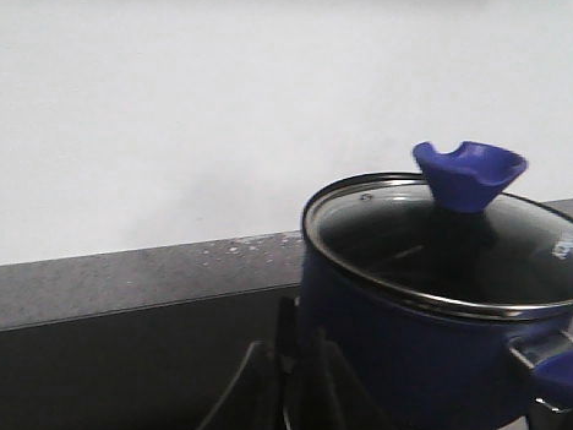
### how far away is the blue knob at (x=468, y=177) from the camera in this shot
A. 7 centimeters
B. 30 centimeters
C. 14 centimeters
B. 30 centimeters

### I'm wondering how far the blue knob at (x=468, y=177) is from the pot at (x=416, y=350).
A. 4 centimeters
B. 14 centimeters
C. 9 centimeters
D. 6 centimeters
C. 9 centimeters

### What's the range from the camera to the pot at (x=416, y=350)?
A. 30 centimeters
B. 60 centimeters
A. 30 centimeters

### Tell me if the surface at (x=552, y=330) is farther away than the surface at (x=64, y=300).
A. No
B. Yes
A. No

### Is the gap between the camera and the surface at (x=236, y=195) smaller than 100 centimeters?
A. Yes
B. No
A. Yes

